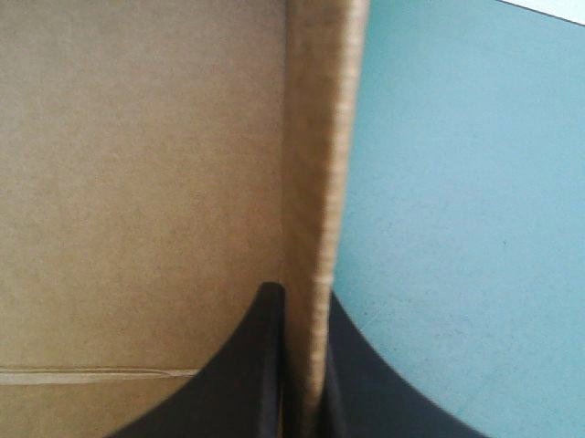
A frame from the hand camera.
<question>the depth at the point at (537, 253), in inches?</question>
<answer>around 13.4 inches</answer>
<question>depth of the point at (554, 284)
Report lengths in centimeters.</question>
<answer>around 33.1 centimeters</answer>
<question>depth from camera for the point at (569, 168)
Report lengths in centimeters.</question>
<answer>around 35.8 centimeters</answer>
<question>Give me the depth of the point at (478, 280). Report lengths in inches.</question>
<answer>around 13.3 inches</answer>
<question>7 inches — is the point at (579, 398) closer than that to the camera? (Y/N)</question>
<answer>N</answer>
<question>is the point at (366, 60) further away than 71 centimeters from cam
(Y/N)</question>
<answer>N</answer>
